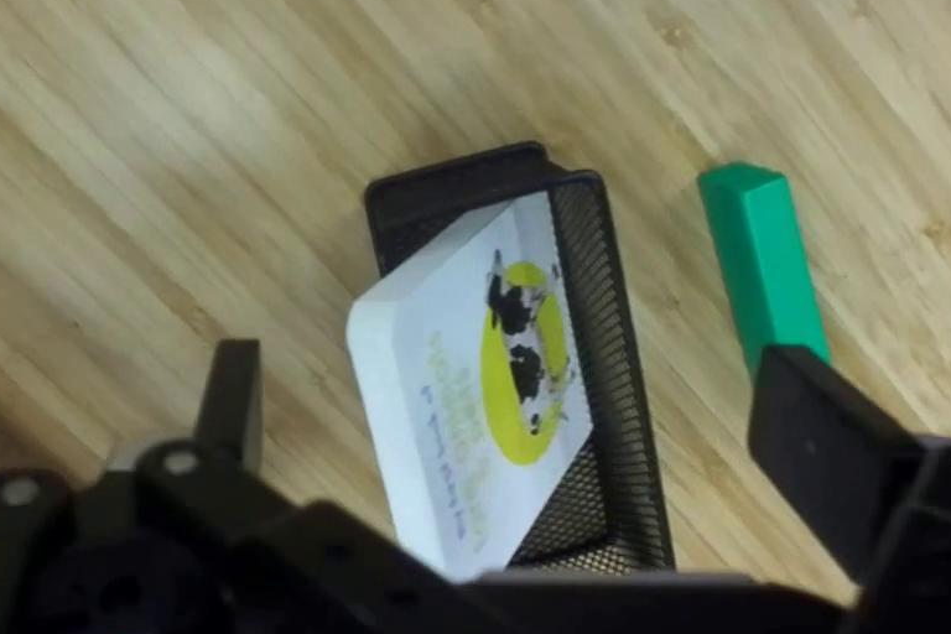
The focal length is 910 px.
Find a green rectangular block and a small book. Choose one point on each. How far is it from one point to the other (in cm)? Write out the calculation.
Green rectangular block: at (743, 188), depth ≈ 26.9 cm
Small book: at (462, 334), depth ≈ 23.3 cm
Offset in the image plane ≈ 9.7 cm
Depth offset = 26.9 − 23.3 = 3.6 cm
Straight-line distance = √(offset in the image plane² + depth offset²) = √(9.7² + 3.6²) = 10.3 cm
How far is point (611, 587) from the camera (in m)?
0.096
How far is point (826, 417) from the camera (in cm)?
13.7
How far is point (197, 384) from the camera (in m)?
0.297
